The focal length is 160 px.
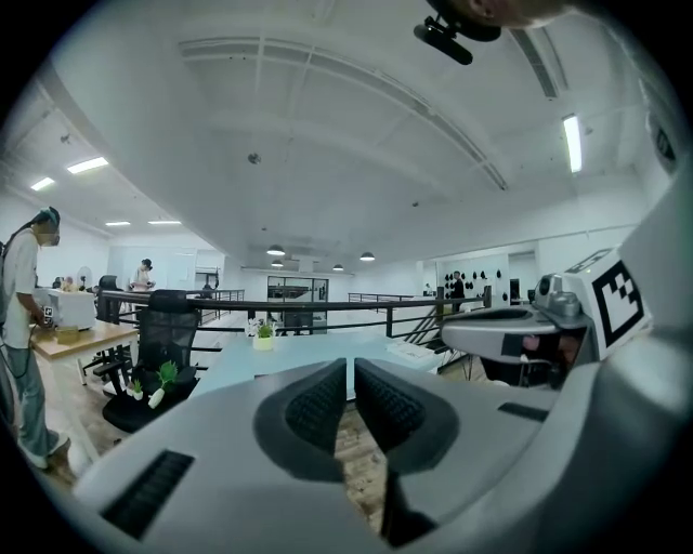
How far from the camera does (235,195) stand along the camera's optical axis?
312.2 centimetres

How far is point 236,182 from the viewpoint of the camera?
2.792 metres

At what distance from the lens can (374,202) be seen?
12.597 ft

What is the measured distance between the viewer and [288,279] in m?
7.499

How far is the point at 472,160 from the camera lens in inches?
79.18

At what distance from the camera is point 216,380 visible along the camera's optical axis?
1.530 ft

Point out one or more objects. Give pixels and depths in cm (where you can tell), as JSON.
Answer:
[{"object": "ceiling", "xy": [324, 130], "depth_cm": 201.7}, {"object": "black railing", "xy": [324, 307], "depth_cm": 144.0}, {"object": "black office chair", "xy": [165, 329]}]

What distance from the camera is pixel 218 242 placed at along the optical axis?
347.7 centimetres

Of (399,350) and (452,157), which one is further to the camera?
(452,157)

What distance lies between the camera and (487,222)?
9.925 feet

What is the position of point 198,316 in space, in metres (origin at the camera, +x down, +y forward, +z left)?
(0.289, 0.945, 1.091)

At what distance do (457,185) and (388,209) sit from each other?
5.895 ft

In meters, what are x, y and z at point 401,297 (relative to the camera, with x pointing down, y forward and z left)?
(0.700, 5.632, -1.975)

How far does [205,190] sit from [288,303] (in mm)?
2845

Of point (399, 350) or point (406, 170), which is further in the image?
point (406, 170)

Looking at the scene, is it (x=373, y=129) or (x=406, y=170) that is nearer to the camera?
(x=373, y=129)

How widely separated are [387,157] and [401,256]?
10.467 ft

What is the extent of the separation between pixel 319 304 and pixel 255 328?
2.120 feet
